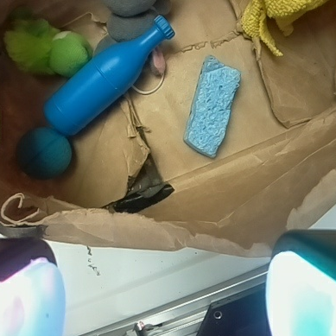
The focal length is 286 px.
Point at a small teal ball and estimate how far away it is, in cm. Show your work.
Pixel: (44, 152)
Opposite edges: (19, 140), (67, 167)
Size in pixels = √((67 - 19)² + (167 - 140)²) = 55 px
Physical size ≈ 4.0 cm
Depth = focal length × physical size / size in pixels = 286 × 4.0 / 55 = 20.8 cm
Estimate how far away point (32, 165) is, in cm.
20.9
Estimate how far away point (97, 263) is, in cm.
24.5
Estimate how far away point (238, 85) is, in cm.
20.3
